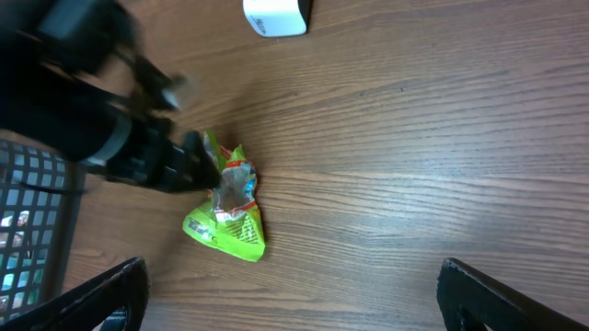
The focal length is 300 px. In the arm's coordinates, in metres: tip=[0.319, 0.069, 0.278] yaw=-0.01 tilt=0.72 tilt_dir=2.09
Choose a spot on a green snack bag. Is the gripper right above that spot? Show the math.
Green snack bag: at (224, 223)
Going straight down, the gripper lands at: (390, 233)
Offset right in the picture: about -0.216 m
Offset up in the picture: about 0.008 m
Picture right, in the arm's axes = (cos(yaw), sin(yaw)) = (cos(-0.01), sin(-0.01)) = (1.000, -0.010)
Picture up, in the arm's axes = (-sin(yaw), cos(yaw)) = (0.010, 1.000)
Move = offset right * picture right + offset up * picture up = -0.216 * (1.000, -0.010) + 0.008 * (0.010, 1.000) = (-0.216, 0.010) m
New position = tip + move = (0.319, 0.069) + (-0.216, 0.010) = (0.103, 0.079) m
Length of the move = sqrt((-0.216)^2 + 0.010^2) = 0.216 m
Lined up (within 0.02 m)? 0.216 >= 0.02, so no
